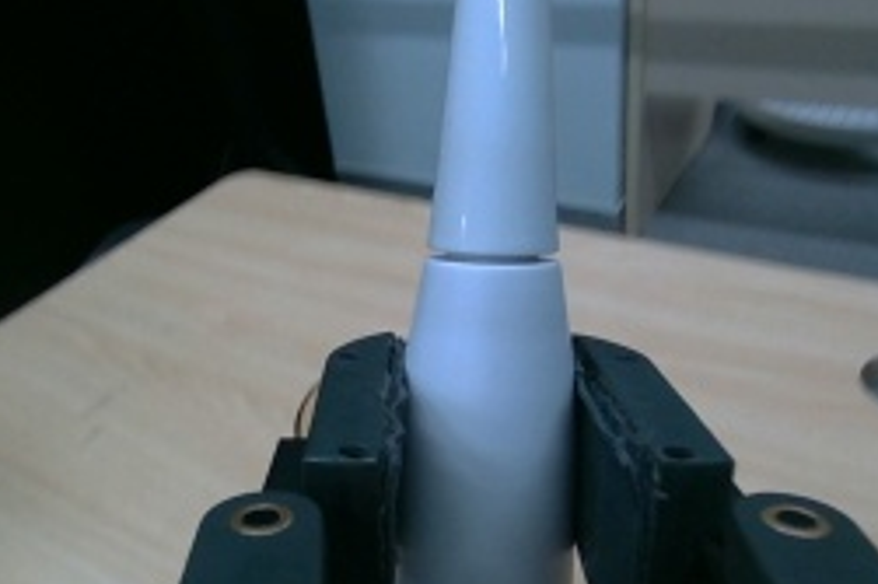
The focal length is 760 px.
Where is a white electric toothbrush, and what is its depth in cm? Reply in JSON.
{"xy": [484, 498], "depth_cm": 9.2}
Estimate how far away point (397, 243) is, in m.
0.551
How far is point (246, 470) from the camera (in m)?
0.392
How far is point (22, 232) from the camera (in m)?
1.339
